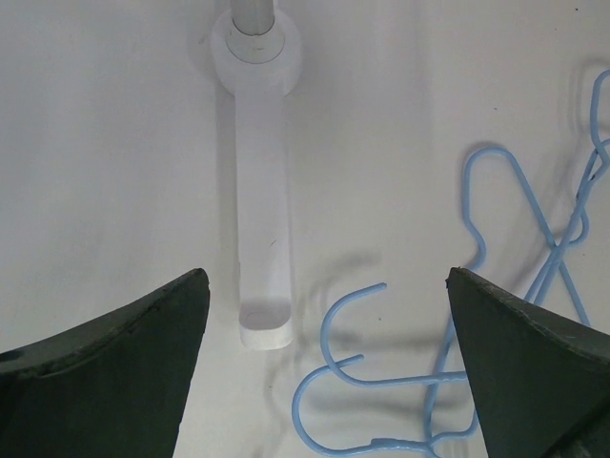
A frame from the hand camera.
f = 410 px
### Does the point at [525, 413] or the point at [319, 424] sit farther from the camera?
The point at [319, 424].

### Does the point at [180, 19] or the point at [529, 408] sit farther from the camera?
The point at [180, 19].

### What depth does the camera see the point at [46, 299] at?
25.5 centimetres.

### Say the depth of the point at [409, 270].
25.1 centimetres.

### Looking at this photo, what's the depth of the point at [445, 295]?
24.7 centimetres.

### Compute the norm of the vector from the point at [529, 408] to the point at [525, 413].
0.2 centimetres.

